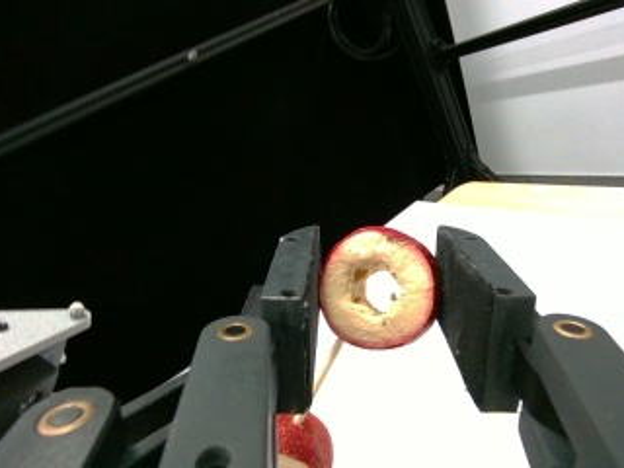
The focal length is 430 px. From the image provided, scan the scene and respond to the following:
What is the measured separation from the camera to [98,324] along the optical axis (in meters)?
1.172

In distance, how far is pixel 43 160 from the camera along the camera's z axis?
3.464 feet

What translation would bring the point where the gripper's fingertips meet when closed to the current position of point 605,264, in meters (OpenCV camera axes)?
(0.231, 0.019, 0.227)

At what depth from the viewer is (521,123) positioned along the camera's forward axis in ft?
5.141

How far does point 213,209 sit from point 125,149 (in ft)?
0.908

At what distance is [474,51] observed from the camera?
1.238 meters

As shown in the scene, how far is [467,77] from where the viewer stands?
5.444 ft

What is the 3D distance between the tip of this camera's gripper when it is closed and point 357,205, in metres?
1.373

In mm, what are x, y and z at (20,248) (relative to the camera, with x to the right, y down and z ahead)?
(-702, 35, 1070)

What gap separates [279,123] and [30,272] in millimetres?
763

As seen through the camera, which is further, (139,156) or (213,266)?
(213,266)

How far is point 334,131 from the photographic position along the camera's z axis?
1385 millimetres

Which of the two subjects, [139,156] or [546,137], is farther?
[546,137]

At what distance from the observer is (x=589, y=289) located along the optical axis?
0.323m

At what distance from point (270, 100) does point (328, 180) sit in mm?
313

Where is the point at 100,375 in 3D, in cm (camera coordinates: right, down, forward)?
(-57.4, 38.6, 119.4)

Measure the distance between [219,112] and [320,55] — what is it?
374 millimetres

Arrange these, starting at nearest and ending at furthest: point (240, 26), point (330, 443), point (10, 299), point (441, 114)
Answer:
point (330, 443), point (10, 299), point (240, 26), point (441, 114)

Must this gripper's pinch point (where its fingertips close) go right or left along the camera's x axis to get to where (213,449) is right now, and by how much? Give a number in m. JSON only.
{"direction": "left", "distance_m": 0.028}

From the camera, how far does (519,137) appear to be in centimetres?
160.7

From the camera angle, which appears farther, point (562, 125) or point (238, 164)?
point (562, 125)

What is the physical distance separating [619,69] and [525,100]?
1.071ft

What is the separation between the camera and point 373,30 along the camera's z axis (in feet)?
4.574

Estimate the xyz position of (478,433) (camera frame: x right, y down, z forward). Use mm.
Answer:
(106, 127, 260)

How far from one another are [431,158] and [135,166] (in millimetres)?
1015

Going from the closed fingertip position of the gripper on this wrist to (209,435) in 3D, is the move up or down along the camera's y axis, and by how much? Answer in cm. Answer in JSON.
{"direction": "down", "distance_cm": 1.6}

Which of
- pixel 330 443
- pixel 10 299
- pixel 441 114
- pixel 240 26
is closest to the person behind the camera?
pixel 330 443
